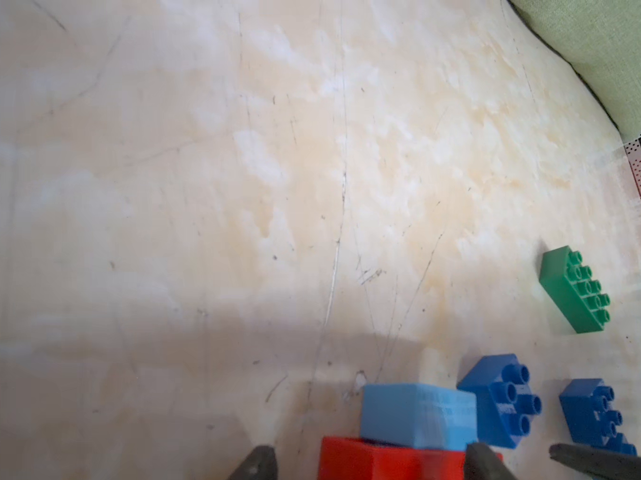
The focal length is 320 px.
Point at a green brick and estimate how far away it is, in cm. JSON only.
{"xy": [567, 282], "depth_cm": 23.4}
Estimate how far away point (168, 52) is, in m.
0.115
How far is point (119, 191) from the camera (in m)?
0.096
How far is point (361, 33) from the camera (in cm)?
18.5
